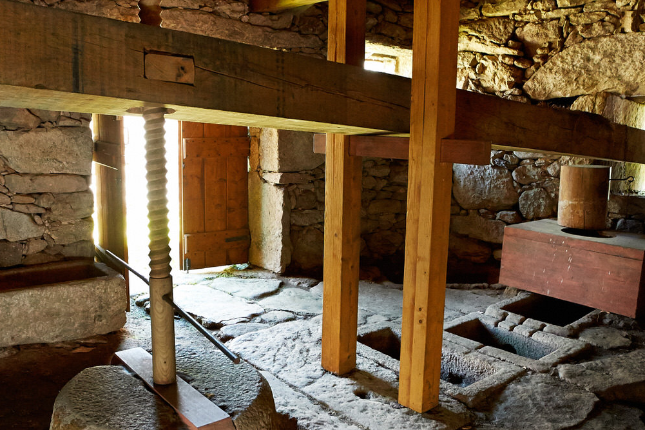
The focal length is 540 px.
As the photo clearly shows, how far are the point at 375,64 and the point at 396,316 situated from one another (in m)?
3.35

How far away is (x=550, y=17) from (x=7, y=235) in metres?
5.44

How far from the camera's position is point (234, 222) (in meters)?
6.24

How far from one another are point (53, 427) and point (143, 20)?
1558 mm

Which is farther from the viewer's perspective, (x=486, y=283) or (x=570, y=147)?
(x=486, y=283)

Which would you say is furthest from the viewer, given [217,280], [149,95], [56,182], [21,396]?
[217,280]

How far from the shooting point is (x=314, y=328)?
13.6 ft

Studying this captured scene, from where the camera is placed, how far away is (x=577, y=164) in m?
5.01

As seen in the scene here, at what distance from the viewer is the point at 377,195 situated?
6491mm

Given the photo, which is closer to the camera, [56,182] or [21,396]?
[21,396]

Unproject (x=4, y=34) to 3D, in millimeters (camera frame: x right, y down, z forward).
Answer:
(-791, -448, 1261)

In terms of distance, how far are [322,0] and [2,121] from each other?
115 inches

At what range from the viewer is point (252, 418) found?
6.81ft

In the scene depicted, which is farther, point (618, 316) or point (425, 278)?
point (618, 316)

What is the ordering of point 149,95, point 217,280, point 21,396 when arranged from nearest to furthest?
point 149,95, point 21,396, point 217,280

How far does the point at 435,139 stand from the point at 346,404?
1.51 meters

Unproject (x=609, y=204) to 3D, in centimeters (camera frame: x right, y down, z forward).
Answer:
(259, -10, 529)

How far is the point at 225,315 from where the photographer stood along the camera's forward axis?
458cm

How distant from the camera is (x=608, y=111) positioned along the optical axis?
529cm

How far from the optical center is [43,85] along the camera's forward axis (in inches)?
52.6

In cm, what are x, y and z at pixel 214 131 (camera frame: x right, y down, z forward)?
(-124, -93, 596)

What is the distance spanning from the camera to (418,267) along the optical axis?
2.87 meters

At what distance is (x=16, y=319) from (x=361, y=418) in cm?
247
